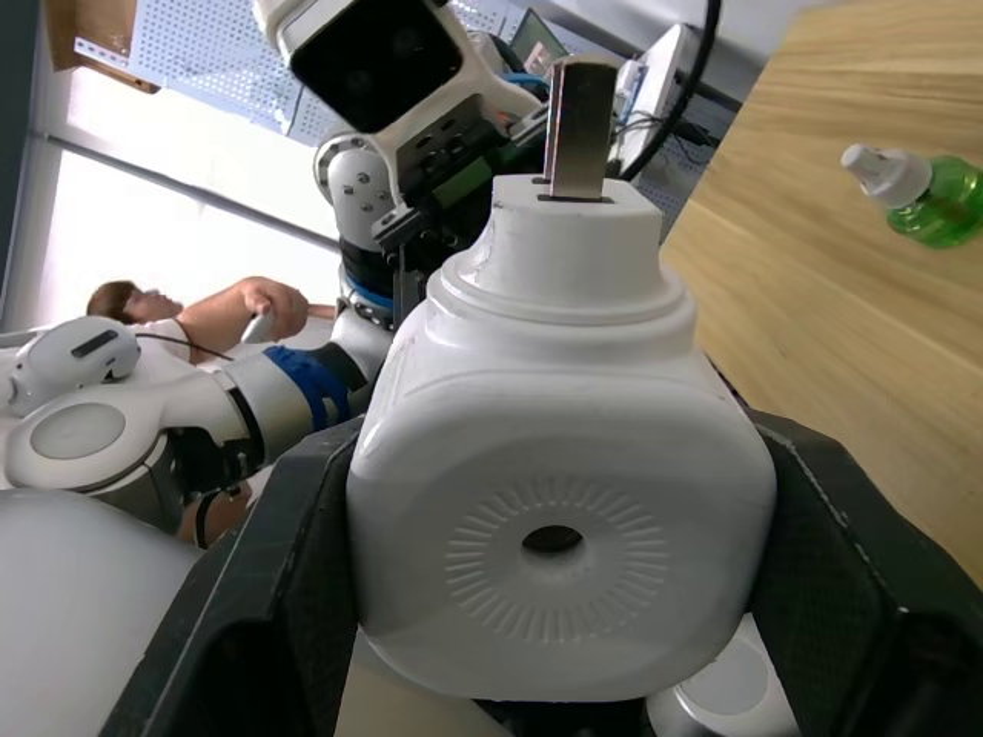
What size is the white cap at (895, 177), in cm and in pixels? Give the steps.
Real size: about 4.9 cm
Edge pixels: (844, 152), (924, 192)
Apparent size = sqrt((924 - 844)^2 + (192 - 152)^2) = 89 px
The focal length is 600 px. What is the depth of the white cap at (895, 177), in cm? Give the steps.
Depth = focal length * real size / apparent size = 600 * 4.9 / 89 = 33.0 cm
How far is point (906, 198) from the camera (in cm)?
32.8
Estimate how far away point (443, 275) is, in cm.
8.3
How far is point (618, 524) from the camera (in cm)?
7.7
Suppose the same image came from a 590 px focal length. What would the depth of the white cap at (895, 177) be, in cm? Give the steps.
Depth = focal length * real size / apparent size = 590 * 4.9 / 89 = 32.5 cm
